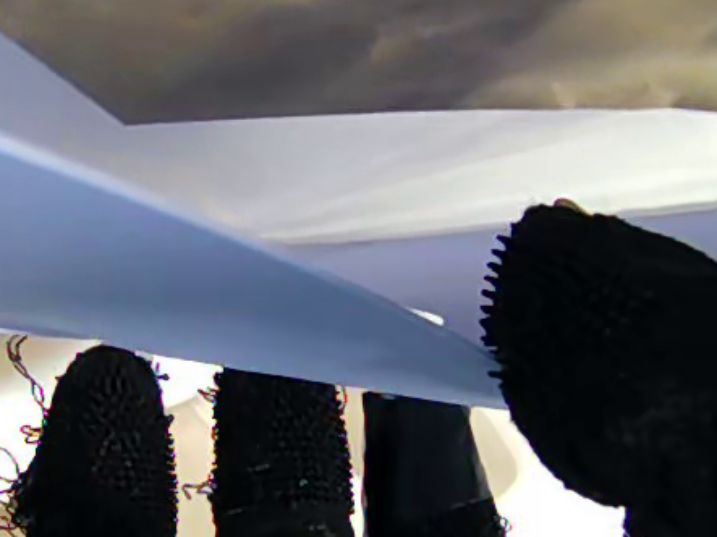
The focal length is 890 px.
If you measured from the camera, would the surface at column 557, row 521 or the surface at column 607, row 300 be closer?
the surface at column 607, row 300
Who's farther from the camera here, the surface at column 536, row 528 or the surface at column 96, row 479?
the surface at column 536, row 528
Is the surface at column 293, row 502 less than 30 centimetres out from the lens?
yes
